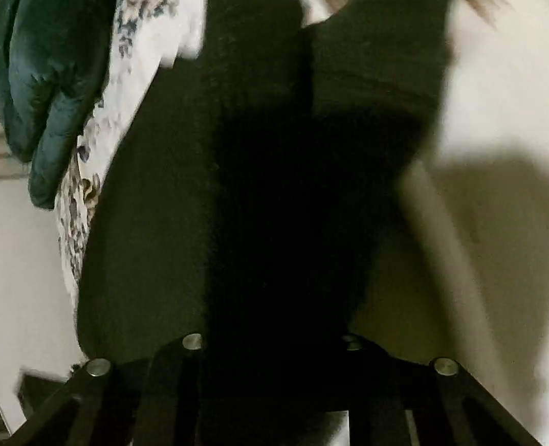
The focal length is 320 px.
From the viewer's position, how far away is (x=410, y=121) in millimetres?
118

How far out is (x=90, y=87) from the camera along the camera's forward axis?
0.407 m

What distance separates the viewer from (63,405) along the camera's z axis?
2.11 inches

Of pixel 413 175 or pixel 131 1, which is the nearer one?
pixel 413 175

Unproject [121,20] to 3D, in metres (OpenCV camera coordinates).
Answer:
(-0.226, -0.293, 0.352)

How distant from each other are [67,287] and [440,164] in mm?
1170

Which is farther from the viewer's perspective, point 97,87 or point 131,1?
point 97,87

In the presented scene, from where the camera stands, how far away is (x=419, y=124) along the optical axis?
116 mm

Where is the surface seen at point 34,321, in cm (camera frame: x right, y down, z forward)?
(-93.5, 40.6, 92.5)

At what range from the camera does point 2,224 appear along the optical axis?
1.003 m

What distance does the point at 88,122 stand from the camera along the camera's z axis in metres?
0.497

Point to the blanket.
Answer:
(529,58)

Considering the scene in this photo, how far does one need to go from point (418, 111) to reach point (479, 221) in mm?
51

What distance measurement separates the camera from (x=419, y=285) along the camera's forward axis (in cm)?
12.6

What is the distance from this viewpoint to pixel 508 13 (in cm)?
7.3

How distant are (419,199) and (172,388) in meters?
0.112

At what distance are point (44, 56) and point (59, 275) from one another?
3.399 feet

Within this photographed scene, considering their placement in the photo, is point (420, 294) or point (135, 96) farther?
point (135, 96)
